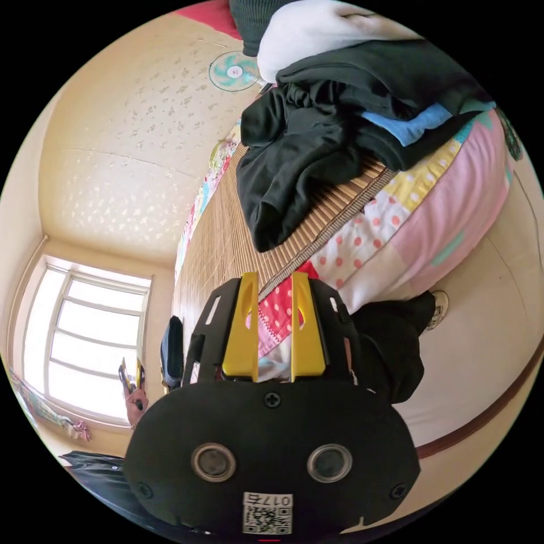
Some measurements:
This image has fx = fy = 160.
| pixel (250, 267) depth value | 249 mm |
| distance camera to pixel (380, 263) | 98 mm |
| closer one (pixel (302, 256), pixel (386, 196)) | Pixel (386, 196) |
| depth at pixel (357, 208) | 116 mm |
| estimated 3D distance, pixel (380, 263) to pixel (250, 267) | 188 mm |
